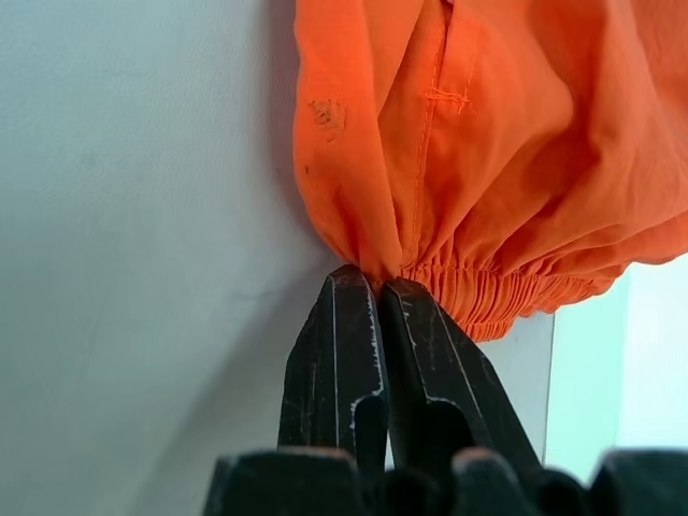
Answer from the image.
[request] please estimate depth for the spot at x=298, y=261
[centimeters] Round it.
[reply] Roughly 10 centimeters.
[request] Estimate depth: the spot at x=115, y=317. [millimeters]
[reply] It's 75 millimeters away.
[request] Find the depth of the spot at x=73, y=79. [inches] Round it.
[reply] Roughly 3 inches.
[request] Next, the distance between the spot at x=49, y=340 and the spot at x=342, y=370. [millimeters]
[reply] 49 millimeters or so.
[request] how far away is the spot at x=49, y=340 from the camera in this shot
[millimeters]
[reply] That's 69 millimeters.
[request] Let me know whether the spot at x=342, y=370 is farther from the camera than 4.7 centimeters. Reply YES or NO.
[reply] YES
